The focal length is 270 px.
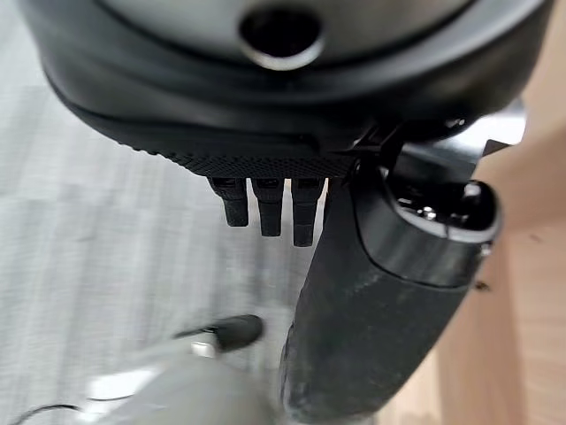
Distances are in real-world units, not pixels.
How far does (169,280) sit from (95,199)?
0.236 metres

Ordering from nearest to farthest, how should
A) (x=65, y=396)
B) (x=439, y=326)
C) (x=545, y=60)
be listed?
(x=439, y=326)
(x=545, y=60)
(x=65, y=396)

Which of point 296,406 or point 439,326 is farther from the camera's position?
point 296,406

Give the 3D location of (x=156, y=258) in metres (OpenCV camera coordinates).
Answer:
(-0.295, 0.076, 0.567)

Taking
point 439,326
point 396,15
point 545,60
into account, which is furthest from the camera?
point 545,60

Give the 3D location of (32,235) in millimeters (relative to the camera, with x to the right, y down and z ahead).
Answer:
(-529, 25, 536)

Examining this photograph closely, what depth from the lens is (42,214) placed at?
549mm

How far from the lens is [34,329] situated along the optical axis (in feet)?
1.628

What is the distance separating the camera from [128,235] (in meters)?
0.569

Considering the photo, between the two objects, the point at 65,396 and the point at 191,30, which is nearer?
the point at 191,30

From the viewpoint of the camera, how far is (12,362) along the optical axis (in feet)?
1.571

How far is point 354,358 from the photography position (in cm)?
7.2

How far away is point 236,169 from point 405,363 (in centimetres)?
7.1

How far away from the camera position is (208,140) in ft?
0.192

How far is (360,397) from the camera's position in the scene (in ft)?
0.253

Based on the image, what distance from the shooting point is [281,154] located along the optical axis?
0.209 feet

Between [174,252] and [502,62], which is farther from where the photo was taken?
[174,252]

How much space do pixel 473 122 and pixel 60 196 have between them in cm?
73.8

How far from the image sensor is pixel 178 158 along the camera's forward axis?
0.074 m

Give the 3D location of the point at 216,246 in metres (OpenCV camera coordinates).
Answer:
(-0.177, 0.053, 0.596)

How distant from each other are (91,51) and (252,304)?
0.578 metres

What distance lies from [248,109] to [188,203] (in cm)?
60.6

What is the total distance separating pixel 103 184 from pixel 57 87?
0.652 meters
